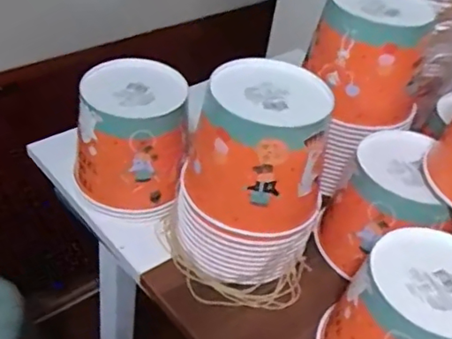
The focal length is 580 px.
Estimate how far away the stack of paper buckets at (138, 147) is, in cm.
70.9
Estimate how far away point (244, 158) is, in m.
0.565
